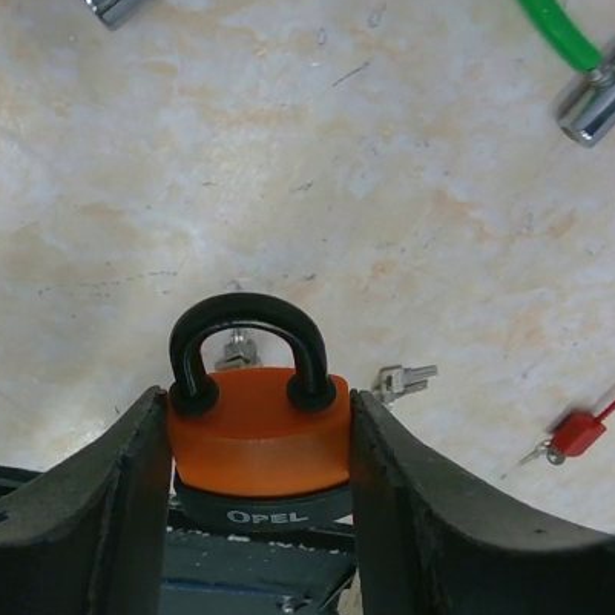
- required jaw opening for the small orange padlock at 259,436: 4 cm
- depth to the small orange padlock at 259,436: 13 cm
